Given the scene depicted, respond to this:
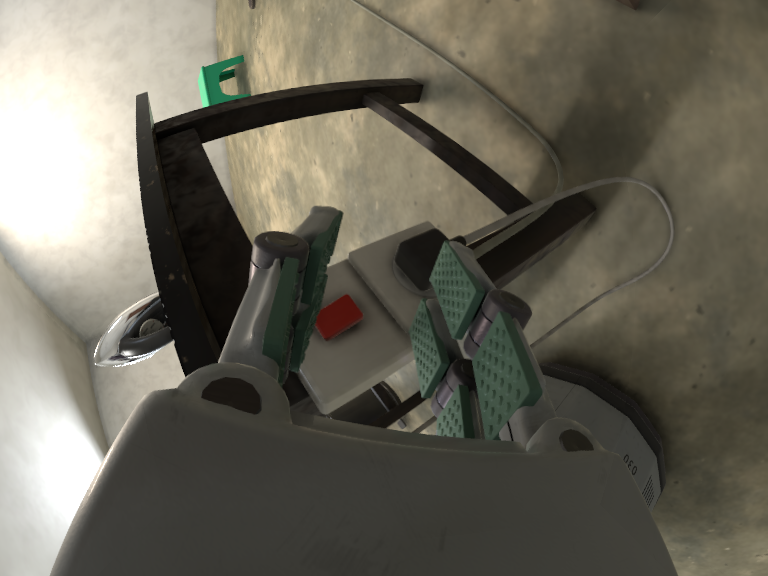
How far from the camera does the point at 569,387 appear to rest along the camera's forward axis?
1.752 ft

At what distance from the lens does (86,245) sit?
225.5 cm

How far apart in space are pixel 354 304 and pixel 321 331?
1.09 inches

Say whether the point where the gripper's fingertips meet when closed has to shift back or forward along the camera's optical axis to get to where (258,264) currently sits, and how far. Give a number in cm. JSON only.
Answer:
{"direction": "back", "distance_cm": 4.9}

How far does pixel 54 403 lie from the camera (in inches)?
68.37

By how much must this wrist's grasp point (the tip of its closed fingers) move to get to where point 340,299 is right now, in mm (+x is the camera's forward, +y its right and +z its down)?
(79, -27, 5)

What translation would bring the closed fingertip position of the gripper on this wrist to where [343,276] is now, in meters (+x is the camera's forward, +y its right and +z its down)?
(0.102, -0.028, -0.011)

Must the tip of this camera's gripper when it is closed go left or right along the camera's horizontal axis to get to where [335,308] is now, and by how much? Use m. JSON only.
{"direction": "left", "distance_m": 0.029}

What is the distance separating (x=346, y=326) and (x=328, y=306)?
0.060 feet

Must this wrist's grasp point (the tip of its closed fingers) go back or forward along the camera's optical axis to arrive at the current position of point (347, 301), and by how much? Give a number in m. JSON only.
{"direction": "forward", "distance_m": 0.078}

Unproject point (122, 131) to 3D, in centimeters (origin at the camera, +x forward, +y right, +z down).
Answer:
(184.7, -223.0, -133.5)

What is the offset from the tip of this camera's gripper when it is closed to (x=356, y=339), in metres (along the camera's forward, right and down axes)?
(0.075, -0.016, 0.030)

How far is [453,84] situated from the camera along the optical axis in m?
0.581

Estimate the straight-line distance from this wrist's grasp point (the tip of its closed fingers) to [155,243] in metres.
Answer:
0.191

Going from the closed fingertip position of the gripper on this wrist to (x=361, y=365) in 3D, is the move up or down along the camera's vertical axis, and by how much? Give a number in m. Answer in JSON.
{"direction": "down", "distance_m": 0.045}

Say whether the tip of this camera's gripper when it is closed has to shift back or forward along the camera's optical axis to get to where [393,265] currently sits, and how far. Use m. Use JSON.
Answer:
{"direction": "forward", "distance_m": 0.104}

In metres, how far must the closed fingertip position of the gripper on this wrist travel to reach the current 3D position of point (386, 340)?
0.084

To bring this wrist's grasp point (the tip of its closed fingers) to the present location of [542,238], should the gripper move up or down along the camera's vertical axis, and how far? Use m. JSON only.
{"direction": "up", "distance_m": 0.065}

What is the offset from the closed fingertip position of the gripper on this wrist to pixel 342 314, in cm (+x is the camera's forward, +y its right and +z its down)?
(7.4, -2.5, 1.4)
